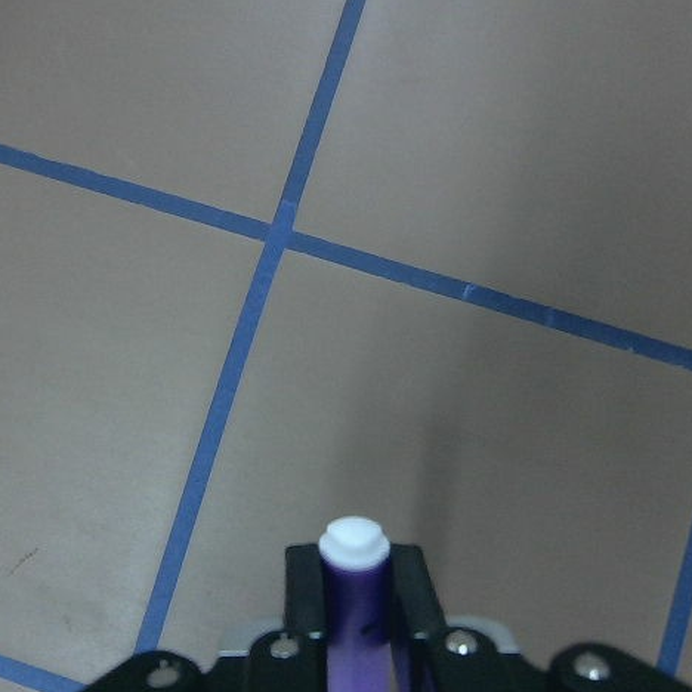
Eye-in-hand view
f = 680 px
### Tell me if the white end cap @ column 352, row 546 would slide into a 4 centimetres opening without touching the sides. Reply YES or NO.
YES

